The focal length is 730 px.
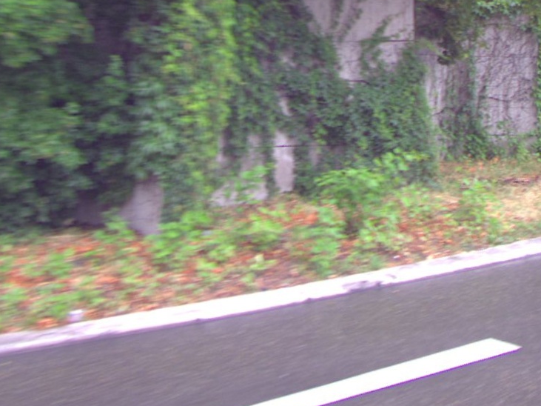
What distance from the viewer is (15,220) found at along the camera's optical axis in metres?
7.34

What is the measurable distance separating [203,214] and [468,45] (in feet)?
26.3

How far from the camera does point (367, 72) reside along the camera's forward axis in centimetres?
1083

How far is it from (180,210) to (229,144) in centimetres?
271

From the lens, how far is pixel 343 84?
34.3ft

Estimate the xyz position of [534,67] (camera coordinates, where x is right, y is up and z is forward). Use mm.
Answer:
(5183, 2573, 14383)

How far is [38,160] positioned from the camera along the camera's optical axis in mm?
7481

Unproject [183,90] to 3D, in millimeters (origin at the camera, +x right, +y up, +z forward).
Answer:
(-821, 1017, 6807)

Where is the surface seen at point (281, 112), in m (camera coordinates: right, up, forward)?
(0.16, 1.24, 10.48)

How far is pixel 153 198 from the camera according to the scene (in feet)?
24.2

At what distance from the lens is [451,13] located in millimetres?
12121

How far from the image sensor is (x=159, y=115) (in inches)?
272

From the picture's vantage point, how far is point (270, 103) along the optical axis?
403 inches

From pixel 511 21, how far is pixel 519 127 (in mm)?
1996

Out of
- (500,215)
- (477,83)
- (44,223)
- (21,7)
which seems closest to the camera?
(21,7)

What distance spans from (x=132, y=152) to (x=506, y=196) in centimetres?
518

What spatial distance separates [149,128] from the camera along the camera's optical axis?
6982 millimetres

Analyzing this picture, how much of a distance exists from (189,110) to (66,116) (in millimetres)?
1148

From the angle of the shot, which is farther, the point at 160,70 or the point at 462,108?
the point at 462,108

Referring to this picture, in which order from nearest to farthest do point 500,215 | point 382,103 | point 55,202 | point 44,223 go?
point 55,202 < point 44,223 < point 500,215 < point 382,103

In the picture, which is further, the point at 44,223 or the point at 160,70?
the point at 44,223

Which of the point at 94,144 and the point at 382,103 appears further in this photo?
the point at 382,103

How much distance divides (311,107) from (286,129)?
49 cm
